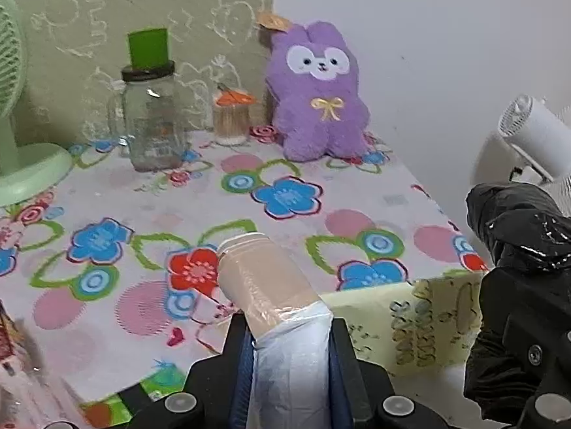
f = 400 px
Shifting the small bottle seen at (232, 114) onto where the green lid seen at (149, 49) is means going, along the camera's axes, 4 inches to the left, 2 inches up and 5 inches back.
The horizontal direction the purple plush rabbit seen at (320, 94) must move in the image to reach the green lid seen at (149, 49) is left.
